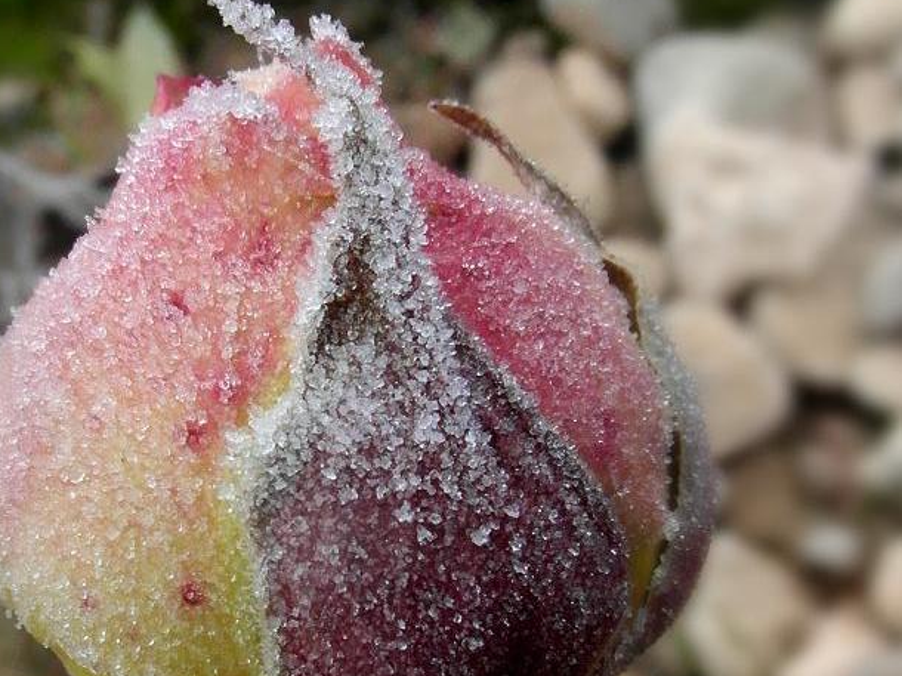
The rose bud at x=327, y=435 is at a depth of 103 mm.
